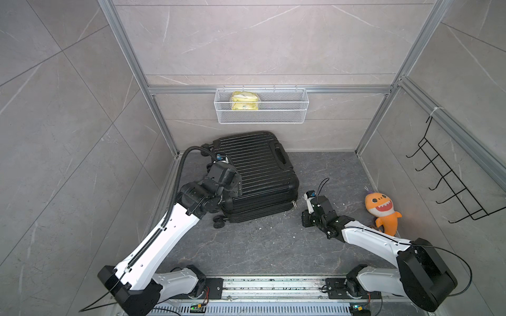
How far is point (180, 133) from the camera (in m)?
1.168
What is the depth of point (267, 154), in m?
0.928
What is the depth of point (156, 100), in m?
1.001
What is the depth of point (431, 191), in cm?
72.5
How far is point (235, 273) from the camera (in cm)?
79.6
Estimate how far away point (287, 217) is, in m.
0.950
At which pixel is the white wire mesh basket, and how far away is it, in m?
(274, 105), 0.914 m
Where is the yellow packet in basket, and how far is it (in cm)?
(241, 101), 89.0 cm
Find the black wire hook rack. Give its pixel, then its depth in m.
(444, 186), 0.706 m
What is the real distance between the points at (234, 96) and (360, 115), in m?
0.706
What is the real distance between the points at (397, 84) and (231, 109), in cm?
78.7
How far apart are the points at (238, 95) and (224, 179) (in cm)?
50.1
